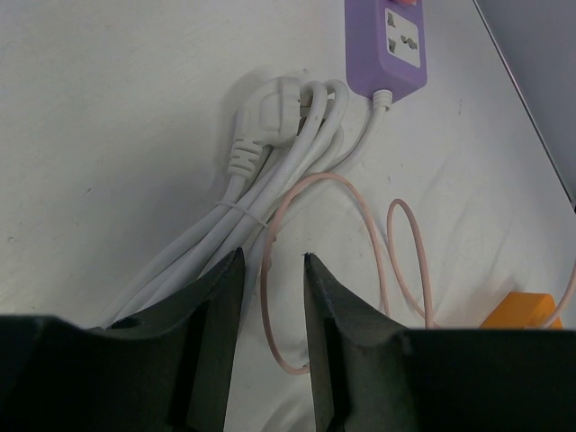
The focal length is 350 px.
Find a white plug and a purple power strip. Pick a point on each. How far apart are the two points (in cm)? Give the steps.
White plug: pixel (268, 117), depth: about 16.7 cm
Purple power strip: pixel (384, 29), depth: about 22.6 cm
Offset in the image plane: about 10.4 cm
Depth offset = 22.6 - 16.7 = 5.9 cm
Distance = sqrt(offset in the image plane^2 + depth offset^2) = sqrt(10.4^2 + 5.9^2) = 12.0 cm
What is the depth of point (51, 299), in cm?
13.5
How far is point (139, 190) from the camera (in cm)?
15.9
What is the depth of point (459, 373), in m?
0.031
